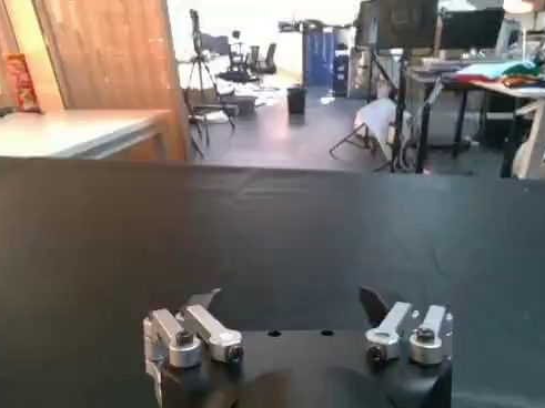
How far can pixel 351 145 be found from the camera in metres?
3.817

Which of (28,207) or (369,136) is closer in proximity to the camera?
(28,207)

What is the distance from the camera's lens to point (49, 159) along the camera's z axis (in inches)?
31.44

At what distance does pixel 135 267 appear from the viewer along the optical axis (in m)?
0.387

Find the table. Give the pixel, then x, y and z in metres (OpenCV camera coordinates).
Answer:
(252,244), at (-0.023, 0.047, 0.419)

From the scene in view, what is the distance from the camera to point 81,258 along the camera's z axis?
0.410 metres

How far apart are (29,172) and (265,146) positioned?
126.13 inches

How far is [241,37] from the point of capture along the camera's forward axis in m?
5.707

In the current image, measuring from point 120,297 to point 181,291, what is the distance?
0.187 ft

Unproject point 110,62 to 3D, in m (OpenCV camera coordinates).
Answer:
(-0.662, -0.577, 1.480)

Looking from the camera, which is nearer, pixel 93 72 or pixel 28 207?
pixel 28 207

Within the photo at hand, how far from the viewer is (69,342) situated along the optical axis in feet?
0.954

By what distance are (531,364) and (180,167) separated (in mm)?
597

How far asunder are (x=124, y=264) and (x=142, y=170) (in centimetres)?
34.3

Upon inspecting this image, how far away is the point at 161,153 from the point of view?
136.9cm

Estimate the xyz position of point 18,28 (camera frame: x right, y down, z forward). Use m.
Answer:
(-1.090, -0.753, 1.553)

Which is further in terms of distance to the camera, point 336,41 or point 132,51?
point 336,41

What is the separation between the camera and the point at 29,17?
1.502 metres
